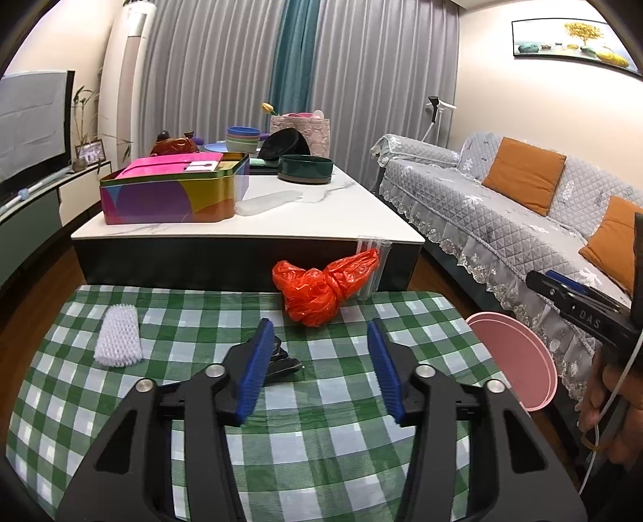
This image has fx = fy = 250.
point (512, 187) minus point (320, 335) depth (inches): 29.7
point (236, 360) z distance from camera (inches): 3.3
point (505, 123) camera depth (inches): 49.6
